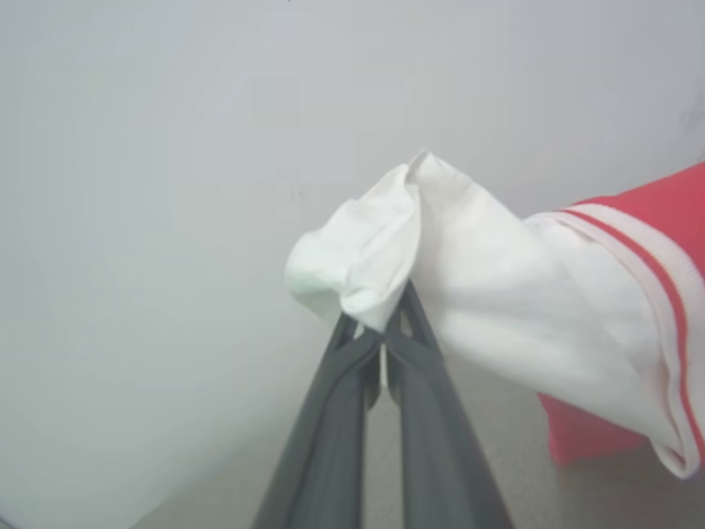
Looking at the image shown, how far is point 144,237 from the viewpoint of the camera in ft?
1.863

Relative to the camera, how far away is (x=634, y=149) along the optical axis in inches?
24.52

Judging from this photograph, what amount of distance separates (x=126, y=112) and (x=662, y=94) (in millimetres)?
796

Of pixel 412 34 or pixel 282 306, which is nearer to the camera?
pixel 412 34

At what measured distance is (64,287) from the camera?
0.577 m

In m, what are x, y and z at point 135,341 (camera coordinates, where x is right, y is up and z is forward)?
(-0.312, -0.111, 0.621)

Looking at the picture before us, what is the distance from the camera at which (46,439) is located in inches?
26.05

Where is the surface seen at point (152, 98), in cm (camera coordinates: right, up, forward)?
(-24.2, 20.1, 51.0)

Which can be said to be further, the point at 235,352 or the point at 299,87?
the point at 235,352

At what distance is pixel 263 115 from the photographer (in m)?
0.533

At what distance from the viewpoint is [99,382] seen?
63.7 cm

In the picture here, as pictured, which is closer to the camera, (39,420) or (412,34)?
(412,34)

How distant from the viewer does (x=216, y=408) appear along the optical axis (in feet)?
2.247

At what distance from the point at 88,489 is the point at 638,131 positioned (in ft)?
3.614

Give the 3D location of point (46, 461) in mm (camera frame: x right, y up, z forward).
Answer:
(-482, -311, 677)

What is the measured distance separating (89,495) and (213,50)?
734 millimetres

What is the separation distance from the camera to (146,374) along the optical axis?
644 millimetres

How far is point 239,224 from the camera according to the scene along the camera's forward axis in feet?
1.898

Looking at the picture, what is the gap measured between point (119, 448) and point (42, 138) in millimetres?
480

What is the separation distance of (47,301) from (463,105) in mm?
632

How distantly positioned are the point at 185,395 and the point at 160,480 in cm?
18.5
